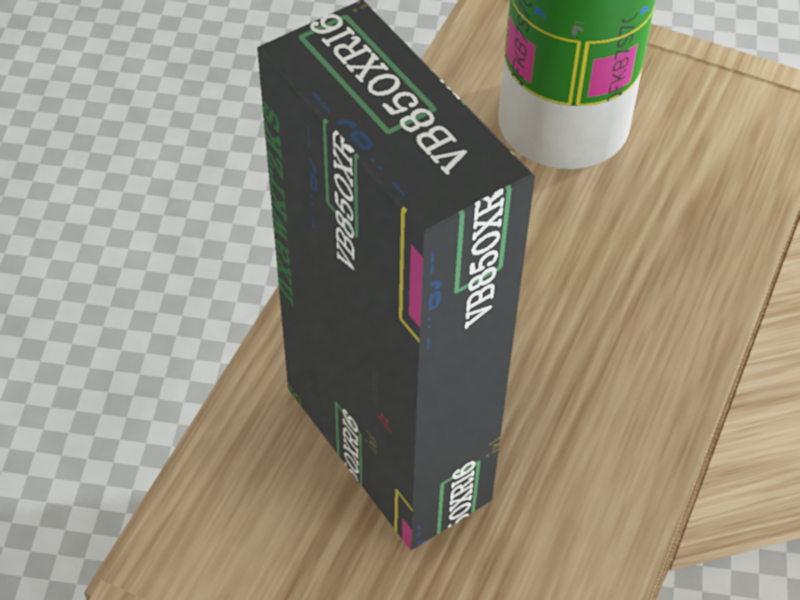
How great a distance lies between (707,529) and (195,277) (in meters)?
0.481

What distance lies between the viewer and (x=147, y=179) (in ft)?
4.293

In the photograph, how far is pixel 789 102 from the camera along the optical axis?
67.3 centimetres

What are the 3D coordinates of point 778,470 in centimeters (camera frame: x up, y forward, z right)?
(-11.6, 99.2, 25.9)

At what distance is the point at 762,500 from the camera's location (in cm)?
102.5

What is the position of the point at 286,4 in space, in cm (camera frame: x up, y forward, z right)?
(29.4, 144.7, -11.3)

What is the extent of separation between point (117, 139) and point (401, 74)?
95.7cm

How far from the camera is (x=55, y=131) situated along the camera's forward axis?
4.402 ft

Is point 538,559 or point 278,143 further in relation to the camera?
point 538,559

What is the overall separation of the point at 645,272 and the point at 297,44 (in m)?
0.239

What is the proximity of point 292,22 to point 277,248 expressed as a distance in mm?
967

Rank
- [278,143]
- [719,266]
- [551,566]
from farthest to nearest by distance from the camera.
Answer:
[719,266] > [551,566] > [278,143]

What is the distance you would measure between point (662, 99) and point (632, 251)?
93 millimetres

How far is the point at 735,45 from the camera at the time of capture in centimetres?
142.0

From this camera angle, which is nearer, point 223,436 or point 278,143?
point 278,143

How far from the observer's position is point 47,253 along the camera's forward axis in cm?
125.7

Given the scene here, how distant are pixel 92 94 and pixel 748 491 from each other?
722mm

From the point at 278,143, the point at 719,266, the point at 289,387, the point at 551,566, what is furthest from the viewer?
the point at 719,266

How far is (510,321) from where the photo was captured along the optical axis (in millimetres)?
451

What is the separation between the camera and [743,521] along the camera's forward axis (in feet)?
3.431

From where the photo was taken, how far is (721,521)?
1.035m

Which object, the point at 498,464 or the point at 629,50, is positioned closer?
the point at 498,464

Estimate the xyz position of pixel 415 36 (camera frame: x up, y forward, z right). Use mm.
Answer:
(258, 1422, 15)
